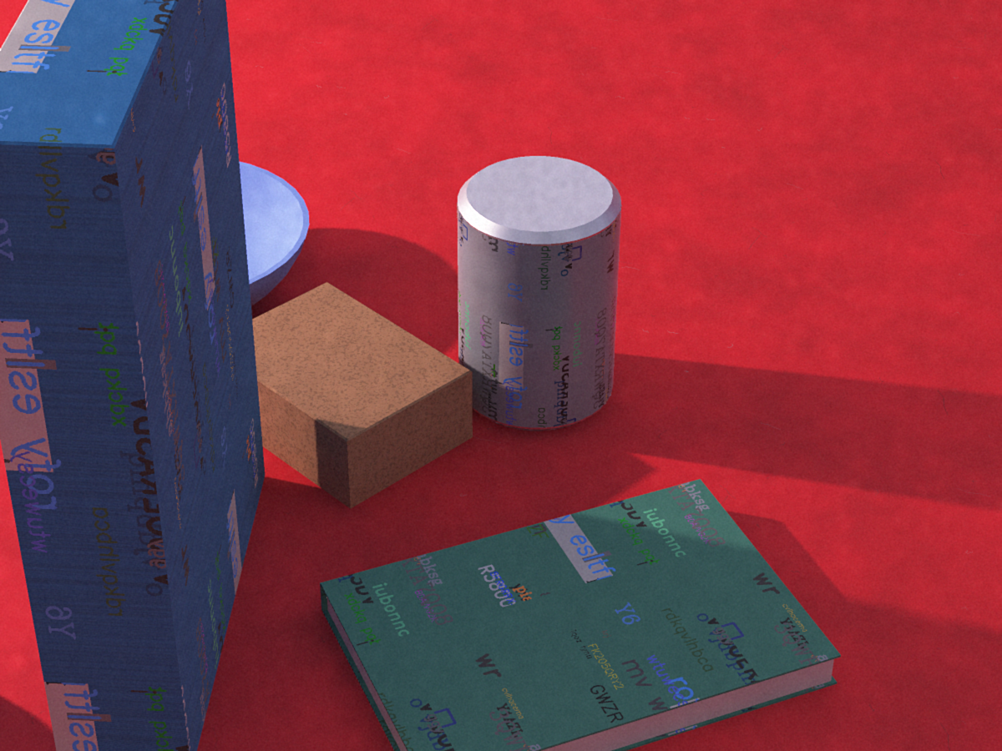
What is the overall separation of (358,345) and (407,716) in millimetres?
217

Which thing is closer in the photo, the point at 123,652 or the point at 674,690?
the point at 123,652

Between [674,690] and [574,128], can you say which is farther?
[574,128]

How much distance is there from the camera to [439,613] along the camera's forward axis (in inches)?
32.02

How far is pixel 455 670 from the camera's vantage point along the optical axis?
787 millimetres

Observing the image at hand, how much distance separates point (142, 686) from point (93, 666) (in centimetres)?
1.9

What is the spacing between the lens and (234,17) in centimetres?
128.8

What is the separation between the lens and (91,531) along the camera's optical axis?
694 millimetres

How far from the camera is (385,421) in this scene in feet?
2.890

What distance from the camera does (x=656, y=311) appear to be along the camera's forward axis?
1019mm

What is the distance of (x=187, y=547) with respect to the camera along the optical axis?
73.8 cm

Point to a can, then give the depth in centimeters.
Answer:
(538, 290), 88.6 centimeters

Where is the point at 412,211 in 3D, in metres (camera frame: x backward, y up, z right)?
(-1.096, 0.090, -0.048)

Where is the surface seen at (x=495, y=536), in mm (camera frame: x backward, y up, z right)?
(-852, -68, -2)

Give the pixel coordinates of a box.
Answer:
[354, 395]

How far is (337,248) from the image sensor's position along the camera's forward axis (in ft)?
3.496

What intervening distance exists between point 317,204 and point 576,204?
25.0cm

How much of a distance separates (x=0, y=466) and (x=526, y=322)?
250 mm

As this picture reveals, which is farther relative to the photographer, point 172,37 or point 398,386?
point 398,386
